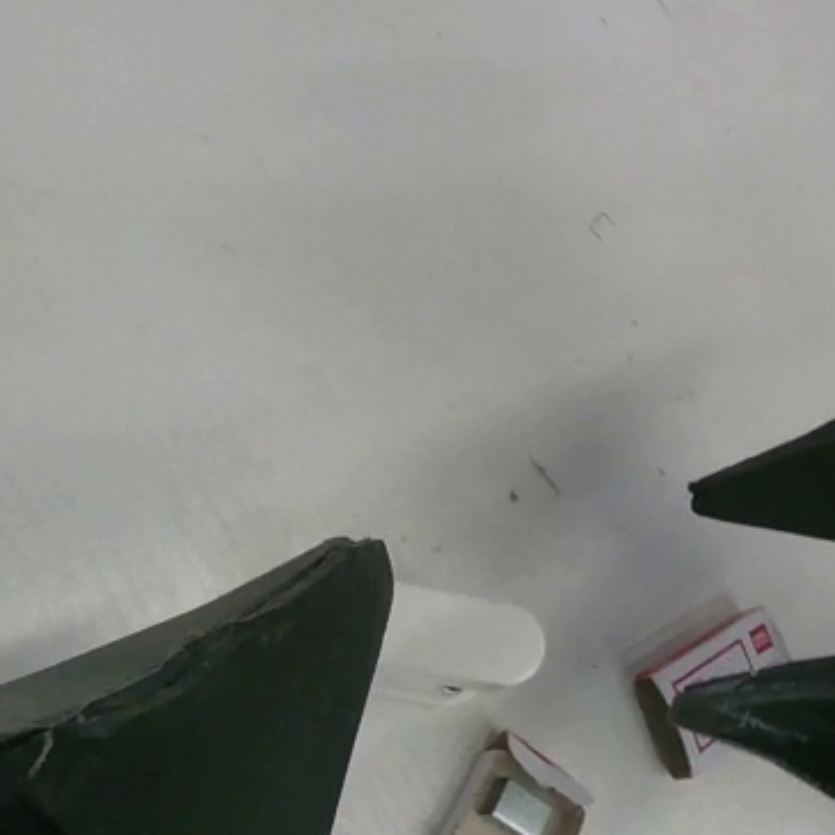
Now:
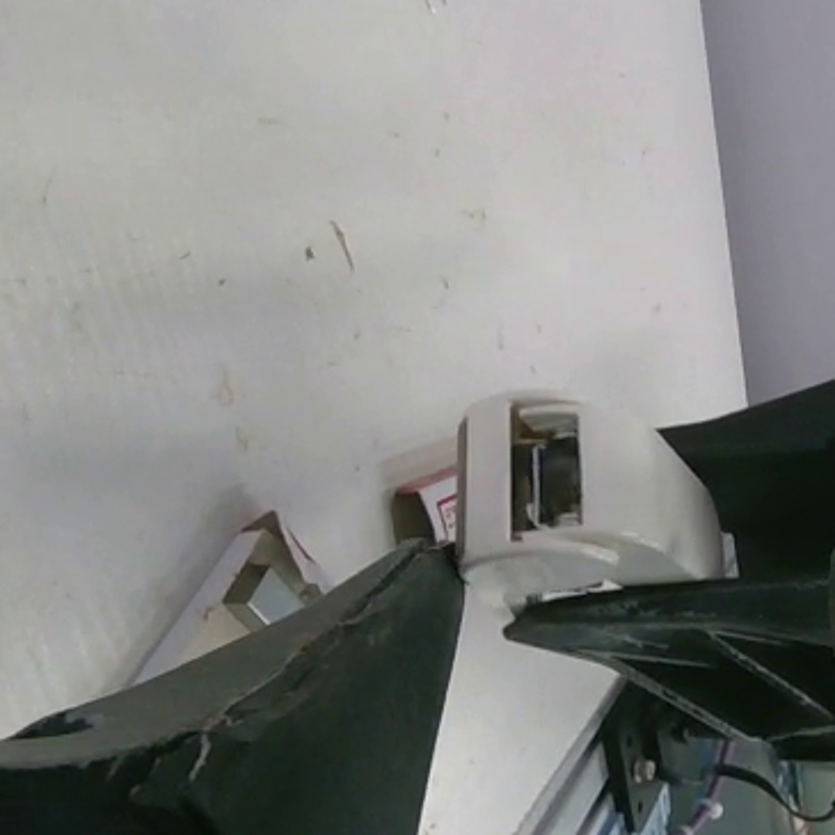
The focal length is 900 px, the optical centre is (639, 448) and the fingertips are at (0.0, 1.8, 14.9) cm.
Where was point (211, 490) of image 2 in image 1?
[451, 725]
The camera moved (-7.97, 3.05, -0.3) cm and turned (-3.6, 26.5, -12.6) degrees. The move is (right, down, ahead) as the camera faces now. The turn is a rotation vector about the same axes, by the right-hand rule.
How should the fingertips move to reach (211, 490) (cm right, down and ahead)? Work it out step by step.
Same point in image 1: (451, 725)
Lens distortion: small
Corrected for the turn = (451, 725) rotated by (3.6, -26.5, 12.6) degrees = (-131, 615)
Parallax in x = -131 - 211 = -342 px
Pixels from centre = -131 - 639 = -770 px
Depth = (focal length * move right - pixels from centre * move ahead) / parallax = (900 * (-7.97) - (-770) * (-0.3)) / (-342) = (-7173 - 231) / (-342) = -7404 / (-342) = 21.6 cm
Right of the camera = (x - centre x) * depth / focal length = (211 - 639) * 21.6 / 900 = -10.3 cm
Down from the camera = (y - centre y) * depth / focal length = (490 - 448) * 21.6 / 900 = 1.0 cm
Offset = (right, down, depth) - fingertips = (-10.3, 1.0, 21.6) - (0.0, 1.8, 14.9) = (-10.3, -0.8, 6.7) cm
Between the fingers? no
